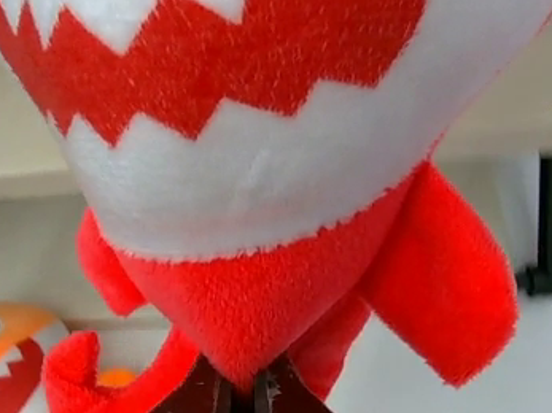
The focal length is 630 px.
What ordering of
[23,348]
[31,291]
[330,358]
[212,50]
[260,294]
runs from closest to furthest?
[212,50] → [260,294] → [330,358] → [23,348] → [31,291]

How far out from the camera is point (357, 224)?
106 millimetres

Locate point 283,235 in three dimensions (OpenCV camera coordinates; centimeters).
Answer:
(0.1, 0.5, 10.2)

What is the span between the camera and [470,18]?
3.50 inches

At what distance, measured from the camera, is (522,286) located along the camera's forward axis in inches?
18.36

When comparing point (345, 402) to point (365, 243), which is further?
point (345, 402)

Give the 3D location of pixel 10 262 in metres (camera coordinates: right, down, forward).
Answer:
(-0.226, 0.048, 0.521)

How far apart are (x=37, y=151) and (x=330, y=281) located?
0.238 metres

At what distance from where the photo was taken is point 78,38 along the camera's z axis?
0.087m

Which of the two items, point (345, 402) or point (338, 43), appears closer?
point (338, 43)

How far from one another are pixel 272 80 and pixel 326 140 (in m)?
0.013

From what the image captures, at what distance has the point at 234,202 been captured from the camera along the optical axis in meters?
0.097

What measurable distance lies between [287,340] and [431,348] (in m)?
0.032

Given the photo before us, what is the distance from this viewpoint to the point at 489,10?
9.0 cm

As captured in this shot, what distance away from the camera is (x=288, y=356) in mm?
126

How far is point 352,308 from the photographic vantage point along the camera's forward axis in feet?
0.427

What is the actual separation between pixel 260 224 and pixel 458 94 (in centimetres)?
3.7

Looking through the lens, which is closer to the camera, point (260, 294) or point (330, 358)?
point (260, 294)

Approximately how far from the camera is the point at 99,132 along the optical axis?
0.093 metres

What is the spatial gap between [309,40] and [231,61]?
0.011 metres

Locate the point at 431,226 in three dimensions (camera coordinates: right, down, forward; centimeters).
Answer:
(2.9, 0.4, 11.9)

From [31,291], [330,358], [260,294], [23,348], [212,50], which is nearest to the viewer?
[212,50]

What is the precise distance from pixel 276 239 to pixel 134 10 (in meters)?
0.041
